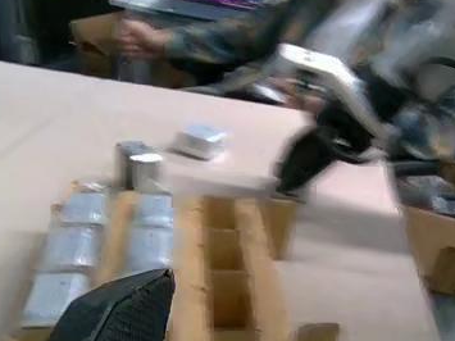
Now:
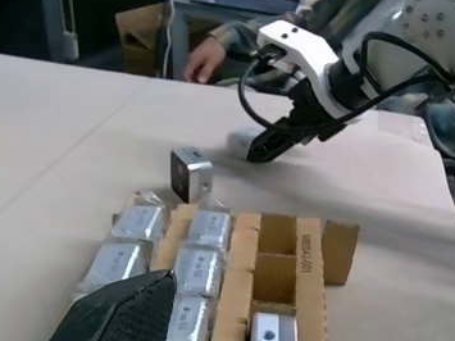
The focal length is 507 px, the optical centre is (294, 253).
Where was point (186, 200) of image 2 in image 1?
[130, 188]
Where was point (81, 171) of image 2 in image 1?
[25, 163]
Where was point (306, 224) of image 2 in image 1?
[245, 204]
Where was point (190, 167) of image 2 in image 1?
[134, 158]
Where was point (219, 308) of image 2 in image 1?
hidden
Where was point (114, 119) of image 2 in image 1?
[62, 116]
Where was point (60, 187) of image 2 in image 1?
[3, 178]
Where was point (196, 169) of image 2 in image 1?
[139, 159]
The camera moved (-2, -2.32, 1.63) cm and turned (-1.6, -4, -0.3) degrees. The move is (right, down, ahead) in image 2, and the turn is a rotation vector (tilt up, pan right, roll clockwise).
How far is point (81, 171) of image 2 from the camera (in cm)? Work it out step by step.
Same point in image 1: (25, 163)
Lens distortion: small
With the camera's turn undone = (25, 163) rotated by (1.6, 4, 0.3) degrees = (68, 150)
Disparity in y = 150 - 171 = -21 px
Pixels from centre = 150 - 253 = -103 px
Depth = (focal length · move down - pixels from centre · move ahead) / disparity = (507 · (-2.32) - (-103) · 1.63) / (-21) = (-1176.24 - (-167.89)) / (-21) = -1008.35 / (-21) = 48.0 cm
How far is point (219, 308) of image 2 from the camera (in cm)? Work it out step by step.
Same point in image 1: hidden, so can't triangulate
Estimated depth ≈ 29.0 cm
